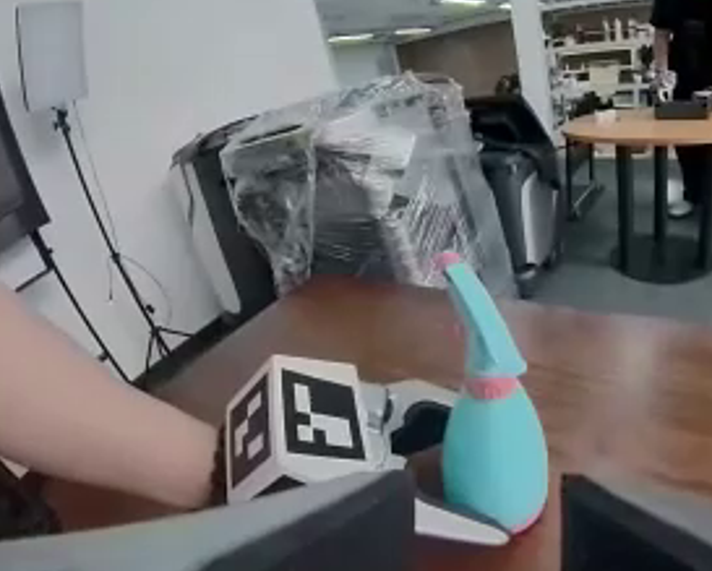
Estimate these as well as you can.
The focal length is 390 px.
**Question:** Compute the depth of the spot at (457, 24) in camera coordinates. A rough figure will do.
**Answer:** 476 cm

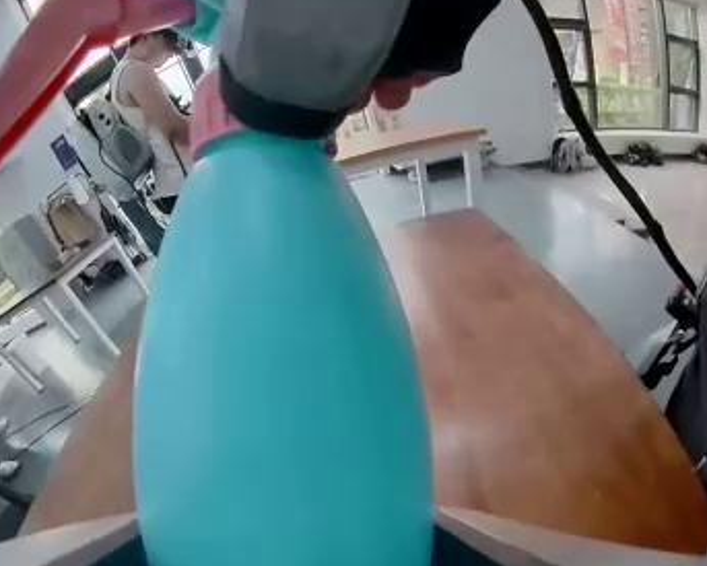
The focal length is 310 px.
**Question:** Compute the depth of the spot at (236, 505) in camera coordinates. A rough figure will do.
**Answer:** 5 cm

